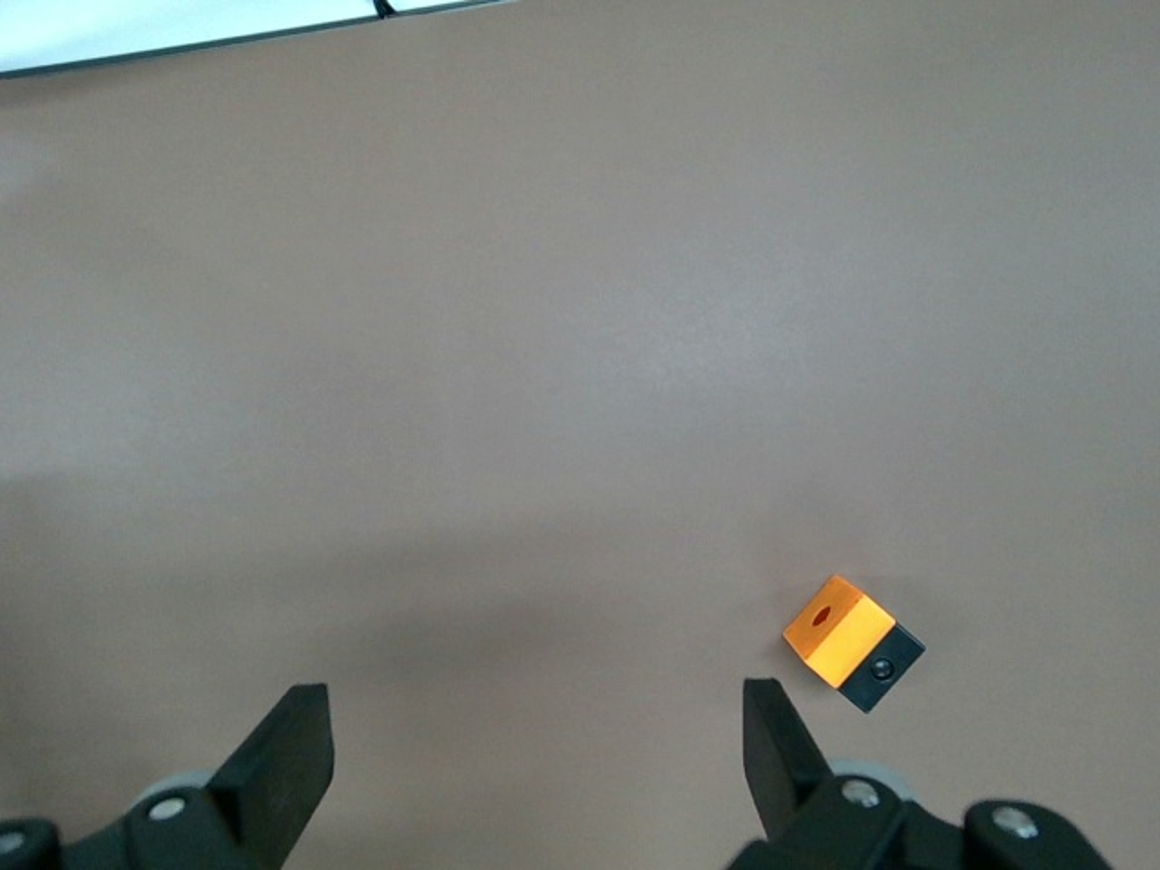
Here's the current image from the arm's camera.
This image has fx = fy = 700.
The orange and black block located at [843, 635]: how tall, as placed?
Approx. 7.4 centimetres.
